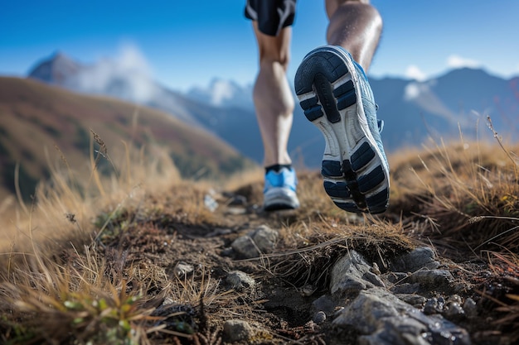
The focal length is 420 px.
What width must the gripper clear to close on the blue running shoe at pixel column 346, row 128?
0.093 meters
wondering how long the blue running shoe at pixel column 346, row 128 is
0.285 meters
